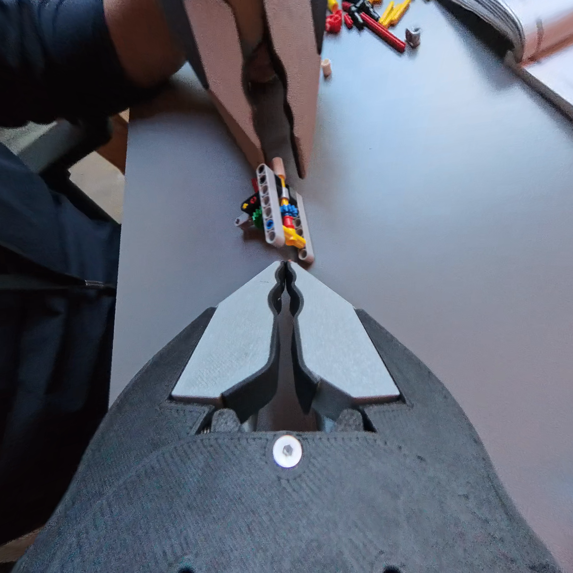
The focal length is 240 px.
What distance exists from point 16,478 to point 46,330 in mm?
132

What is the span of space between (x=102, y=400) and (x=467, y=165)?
377mm

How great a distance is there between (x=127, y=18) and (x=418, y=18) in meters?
0.254

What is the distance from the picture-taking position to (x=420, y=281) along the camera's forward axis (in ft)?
0.446

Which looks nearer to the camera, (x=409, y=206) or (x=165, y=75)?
(x=409, y=206)

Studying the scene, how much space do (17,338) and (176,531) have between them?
26.6cm

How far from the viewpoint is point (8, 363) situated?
19.4 cm

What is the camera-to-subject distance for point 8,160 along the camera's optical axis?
0.243 meters

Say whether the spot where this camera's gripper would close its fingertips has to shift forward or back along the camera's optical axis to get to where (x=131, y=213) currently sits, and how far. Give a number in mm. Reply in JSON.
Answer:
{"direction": "forward", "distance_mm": 88}

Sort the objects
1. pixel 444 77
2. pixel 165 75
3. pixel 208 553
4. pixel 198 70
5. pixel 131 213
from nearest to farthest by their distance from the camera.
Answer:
pixel 208 553 → pixel 198 70 → pixel 444 77 → pixel 131 213 → pixel 165 75

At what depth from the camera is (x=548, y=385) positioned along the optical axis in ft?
0.348

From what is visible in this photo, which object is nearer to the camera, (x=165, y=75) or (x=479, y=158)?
(x=479, y=158)

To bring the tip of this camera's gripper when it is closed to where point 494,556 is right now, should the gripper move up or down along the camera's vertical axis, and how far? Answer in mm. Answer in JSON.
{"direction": "down", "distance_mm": 56}

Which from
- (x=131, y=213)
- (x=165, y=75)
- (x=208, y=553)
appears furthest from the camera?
(x=165, y=75)

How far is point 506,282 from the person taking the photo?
0.122m

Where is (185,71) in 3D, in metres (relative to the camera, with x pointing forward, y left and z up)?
(0.283, 0.119, 0.254)

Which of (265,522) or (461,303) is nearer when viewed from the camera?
(265,522)

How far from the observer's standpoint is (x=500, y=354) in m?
0.115

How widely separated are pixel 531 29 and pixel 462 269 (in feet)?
0.477

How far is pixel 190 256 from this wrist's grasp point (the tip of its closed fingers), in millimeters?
92

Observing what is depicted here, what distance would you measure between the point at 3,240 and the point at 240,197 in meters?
0.202

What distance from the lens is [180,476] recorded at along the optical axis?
46mm

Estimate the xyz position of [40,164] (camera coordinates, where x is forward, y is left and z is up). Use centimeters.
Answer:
(36.4, 37.2, 18.4)

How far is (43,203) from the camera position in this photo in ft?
0.832

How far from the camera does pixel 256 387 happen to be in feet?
0.225

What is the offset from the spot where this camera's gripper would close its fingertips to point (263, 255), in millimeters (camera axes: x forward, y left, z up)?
(23, 16, 9)

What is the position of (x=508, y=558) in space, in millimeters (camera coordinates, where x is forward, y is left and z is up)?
(38, -35, -43)
